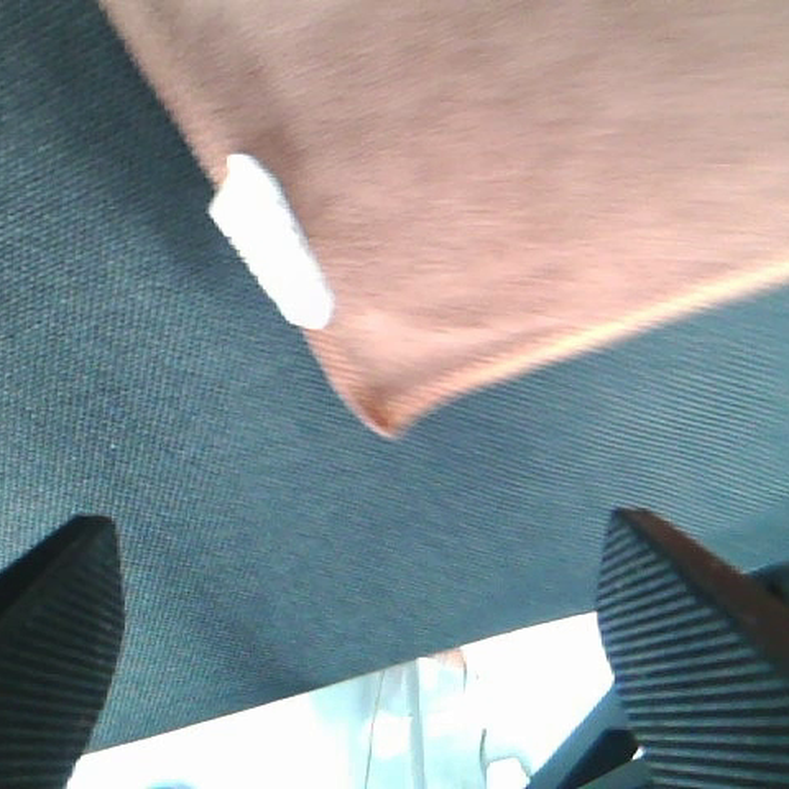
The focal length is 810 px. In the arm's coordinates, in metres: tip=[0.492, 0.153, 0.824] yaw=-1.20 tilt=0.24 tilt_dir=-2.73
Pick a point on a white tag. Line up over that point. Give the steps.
White tag: at (250, 209)
Going straight down, the gripper lands at: (352, 281)
Offset right in the image ≈ -0.023 m
Offset up in the image ≈ 0.019 m
Image right, in the arm's axes = (cos(yaw), sin(yaw)) = (cos(-1.20), sin(-1.20)) = (0.362, -0.932)
Image up, in the arm's axes = (-sin(yaw), cos(yaw)) = (0.932, 0.362)
Move = offset right × image right + offset up × image up = -0.023 × (0.362, -0.932) + 0.019 × (0.932, 0.362) = (0.009, 0.028) m
Target = tip + move = (0.492, 0.153) + (0.009, 0.028) = (0.501, 0.181) m
Distance to move = √(0.009² + 0.028²) = 0.029 m
Lined up to begin with (within 0.02 m)? 0.029 ≥ 0.02, so no
